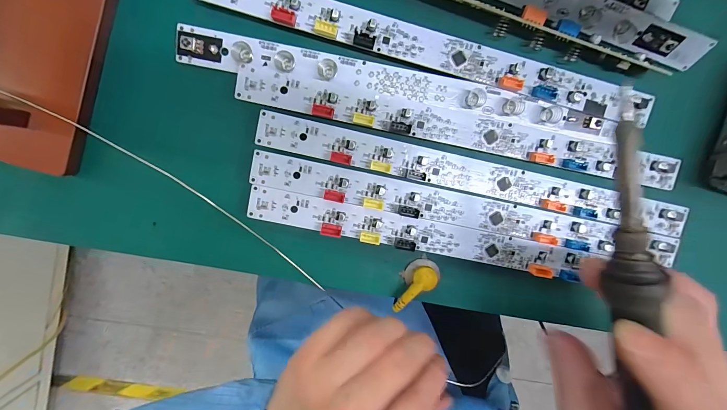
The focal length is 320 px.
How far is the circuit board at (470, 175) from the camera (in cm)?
20.7
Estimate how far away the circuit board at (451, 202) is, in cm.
20.8
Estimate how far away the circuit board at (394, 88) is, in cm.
19.9
